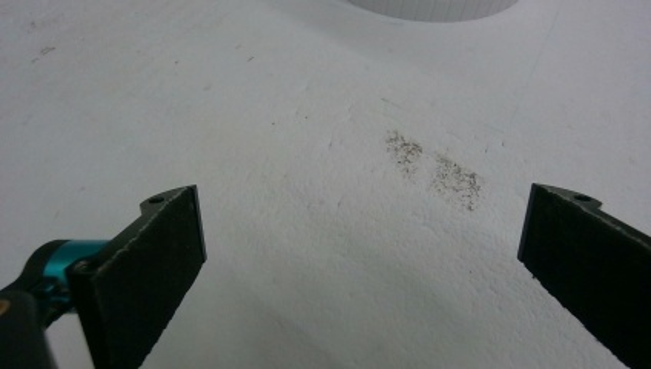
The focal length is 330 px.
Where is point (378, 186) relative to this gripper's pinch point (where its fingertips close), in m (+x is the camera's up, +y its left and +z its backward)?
(0.005, -0.016, -0.041)

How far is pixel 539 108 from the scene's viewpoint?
0.588 feet

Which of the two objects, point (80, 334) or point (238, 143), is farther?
point (238, 143)

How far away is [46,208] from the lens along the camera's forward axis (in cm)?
14.7

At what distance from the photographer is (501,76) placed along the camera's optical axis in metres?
0.193

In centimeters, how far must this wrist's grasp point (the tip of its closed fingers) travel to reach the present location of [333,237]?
3.2

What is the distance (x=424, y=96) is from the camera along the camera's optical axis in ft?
0.604

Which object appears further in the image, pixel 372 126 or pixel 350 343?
pixel 372 126

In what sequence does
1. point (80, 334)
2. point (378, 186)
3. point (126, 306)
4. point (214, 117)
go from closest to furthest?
point (126, 306) → point (80, 334) → point (378, 186) → point (214, 117)

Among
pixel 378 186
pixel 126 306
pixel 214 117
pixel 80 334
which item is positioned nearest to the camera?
pixel 126 306

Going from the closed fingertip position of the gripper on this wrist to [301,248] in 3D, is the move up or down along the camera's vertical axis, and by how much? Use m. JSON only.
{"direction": "down", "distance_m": 0.020}

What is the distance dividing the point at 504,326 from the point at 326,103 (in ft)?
0.426

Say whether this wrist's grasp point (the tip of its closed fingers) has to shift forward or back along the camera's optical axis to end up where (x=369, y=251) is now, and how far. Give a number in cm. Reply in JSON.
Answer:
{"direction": "forward", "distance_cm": 2.4}

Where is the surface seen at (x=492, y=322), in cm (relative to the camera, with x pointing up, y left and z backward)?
(-5.1, -6.1, -12.2)

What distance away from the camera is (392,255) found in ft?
0.445

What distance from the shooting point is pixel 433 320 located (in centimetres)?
12.2

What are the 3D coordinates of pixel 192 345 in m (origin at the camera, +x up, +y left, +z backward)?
(-0.057, 0.047, -0.118)

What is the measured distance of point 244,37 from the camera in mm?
211

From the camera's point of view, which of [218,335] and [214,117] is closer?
[218,335]

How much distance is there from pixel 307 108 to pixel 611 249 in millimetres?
142

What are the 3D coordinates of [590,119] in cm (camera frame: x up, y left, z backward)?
(3.4, -14.0, -17.4)

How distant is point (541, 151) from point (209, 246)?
0.162m

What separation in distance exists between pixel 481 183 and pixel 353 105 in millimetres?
75

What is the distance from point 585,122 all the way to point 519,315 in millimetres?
115

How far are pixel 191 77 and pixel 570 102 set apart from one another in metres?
0.213

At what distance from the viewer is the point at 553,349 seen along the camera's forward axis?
117 mm

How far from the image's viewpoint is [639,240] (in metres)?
0.061
